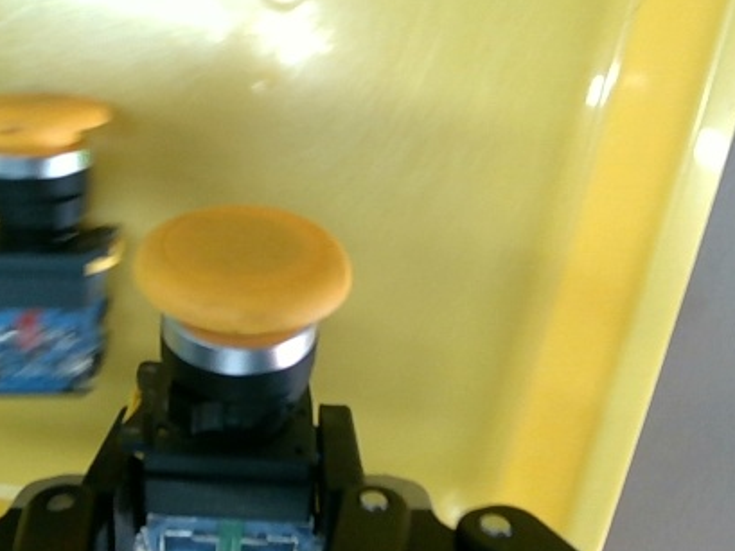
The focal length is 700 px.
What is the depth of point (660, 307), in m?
0.209
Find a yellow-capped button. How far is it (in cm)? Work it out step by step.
Location: (247, 275)
Opposite edges: (135, 275), (349, 275)
Apparent size = 349 - 135 = 214 px
Actual size ~ 4.0 cm
Depth = focal length * actual size / apparent size = 700 * 4.0 / 214 = 13.1 cm
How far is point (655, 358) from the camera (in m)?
0.210
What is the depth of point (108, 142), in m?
0.200
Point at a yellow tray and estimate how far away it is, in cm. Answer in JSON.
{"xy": [442, 13], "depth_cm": 20.6}
